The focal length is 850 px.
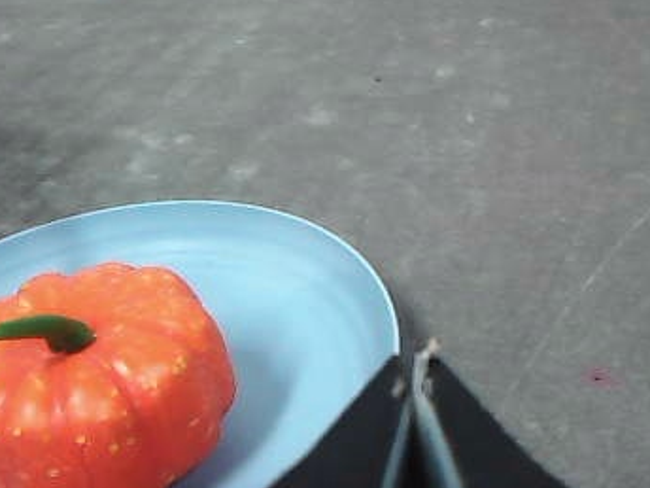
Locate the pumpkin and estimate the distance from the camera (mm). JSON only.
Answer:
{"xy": [89, 394], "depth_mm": 240}

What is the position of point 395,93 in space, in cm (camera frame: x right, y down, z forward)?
(4.1, -8.8, 49.1)

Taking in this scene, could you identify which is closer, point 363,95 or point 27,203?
point 27,203

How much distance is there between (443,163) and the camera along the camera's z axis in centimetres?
41.9

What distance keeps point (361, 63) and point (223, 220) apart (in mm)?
209

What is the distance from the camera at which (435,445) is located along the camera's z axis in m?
0.099

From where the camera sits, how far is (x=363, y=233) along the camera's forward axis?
379mm

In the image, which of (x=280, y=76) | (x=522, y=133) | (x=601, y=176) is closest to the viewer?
(x=601, y=176)

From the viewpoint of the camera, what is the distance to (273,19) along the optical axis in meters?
0.610

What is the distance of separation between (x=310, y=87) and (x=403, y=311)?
216 mm

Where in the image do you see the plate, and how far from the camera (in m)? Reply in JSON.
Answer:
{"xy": [303, 294], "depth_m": 0.339}

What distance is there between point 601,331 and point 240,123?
250 mm

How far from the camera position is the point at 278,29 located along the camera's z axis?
59.5 centimetres

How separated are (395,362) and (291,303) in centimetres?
21.3

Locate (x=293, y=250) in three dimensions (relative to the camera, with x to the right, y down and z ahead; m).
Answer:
(-0.012, 0.003, 0.347)

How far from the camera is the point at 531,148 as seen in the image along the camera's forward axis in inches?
16.55

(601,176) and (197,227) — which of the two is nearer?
(197,227)

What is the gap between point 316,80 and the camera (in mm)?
519

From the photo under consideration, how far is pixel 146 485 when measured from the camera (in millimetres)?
250
